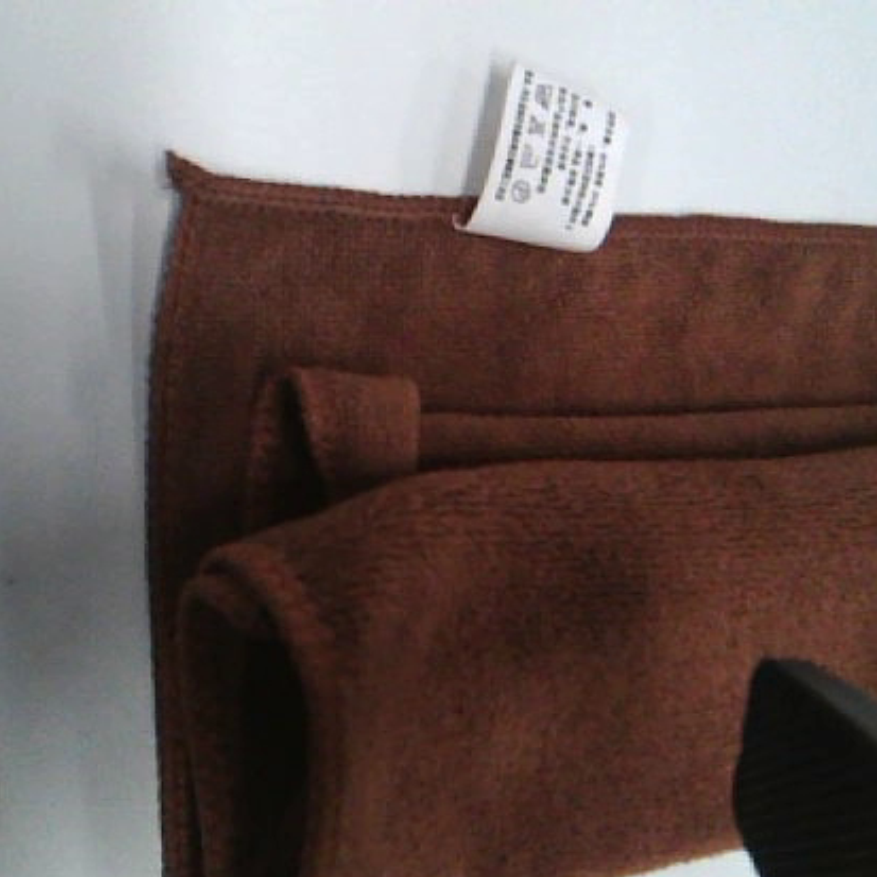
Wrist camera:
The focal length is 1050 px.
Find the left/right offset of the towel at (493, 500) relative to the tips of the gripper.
19 mm to the right
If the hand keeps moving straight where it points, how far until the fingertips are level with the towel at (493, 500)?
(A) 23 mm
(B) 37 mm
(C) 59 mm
(B) 37 mm
